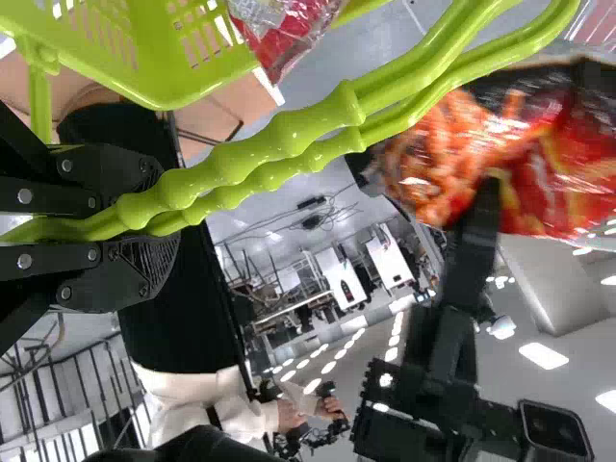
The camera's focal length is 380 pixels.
What's the distance from my viewpoint to pixel column 590, row 107? 7.9 inches.
Need depth of the basket handles at column 261, row 153 from the camera. 4.8 inches.
Checking: how far is pixel column 469, row 297 from my camera right now? 10.7 inches.
need distance pixel column 374, row 125 to the basket handles at column 261, row 153 1.6 inches.
